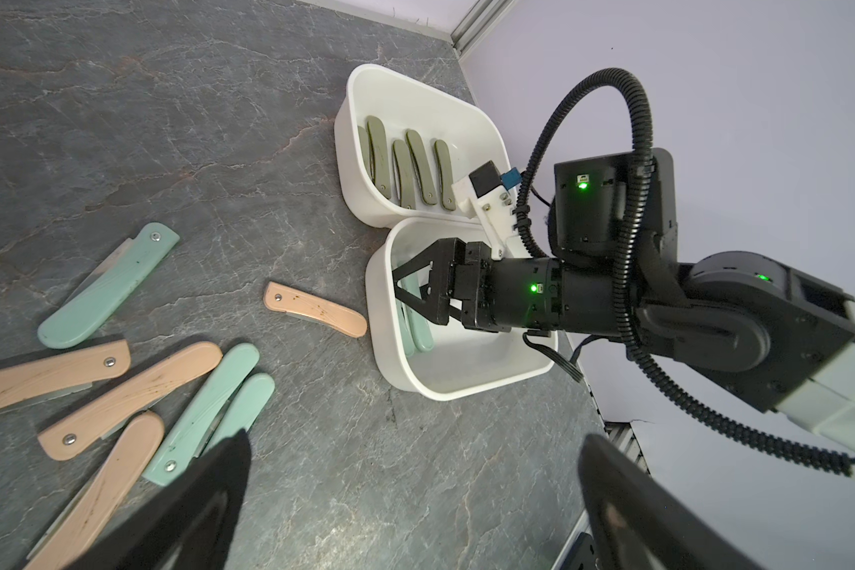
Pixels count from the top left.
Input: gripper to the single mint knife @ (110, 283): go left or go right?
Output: Easy: left.
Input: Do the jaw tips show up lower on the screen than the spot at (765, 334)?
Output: Yes.
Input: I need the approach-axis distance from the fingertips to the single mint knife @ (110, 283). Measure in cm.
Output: 13.7 centimeters.
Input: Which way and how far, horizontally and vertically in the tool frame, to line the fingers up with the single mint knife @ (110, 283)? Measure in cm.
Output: It's 19.9 centimeters to the left and 2.6 centimeters down.
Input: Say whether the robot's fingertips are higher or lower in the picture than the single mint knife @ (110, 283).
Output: The robot's fingertips are lower in the picture.
